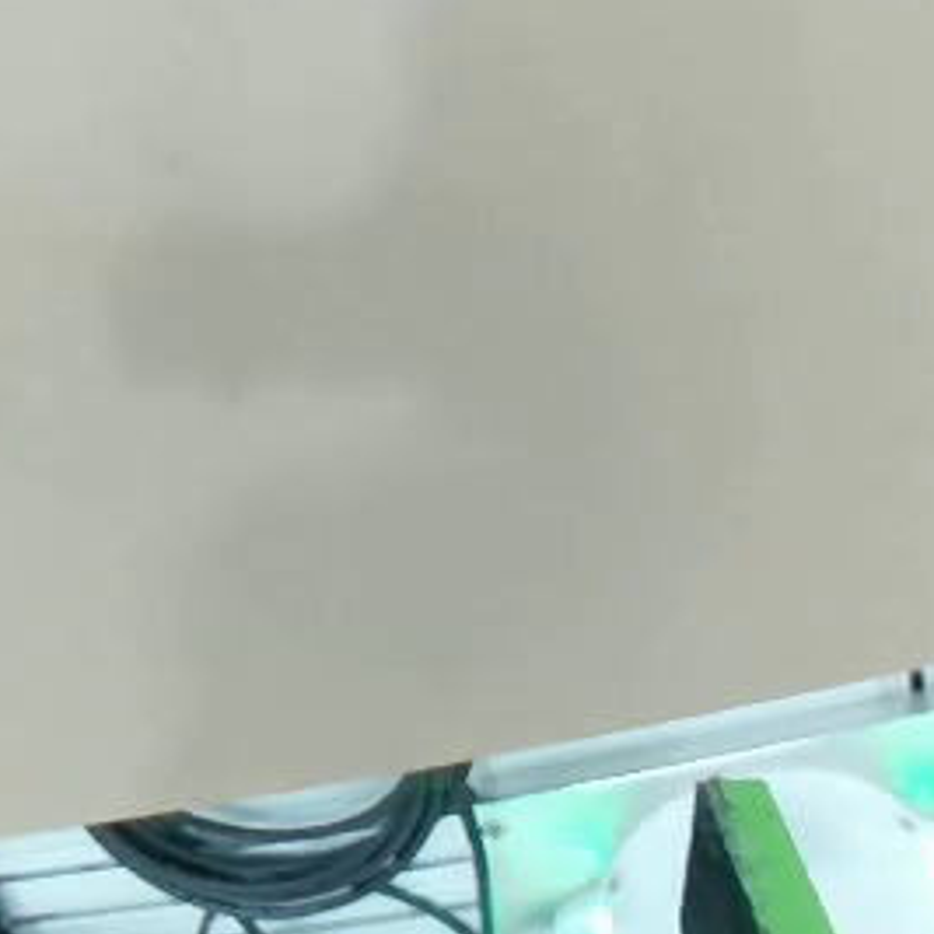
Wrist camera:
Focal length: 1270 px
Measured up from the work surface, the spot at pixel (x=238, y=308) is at 0 millimeters.
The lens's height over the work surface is 243 millimeters.
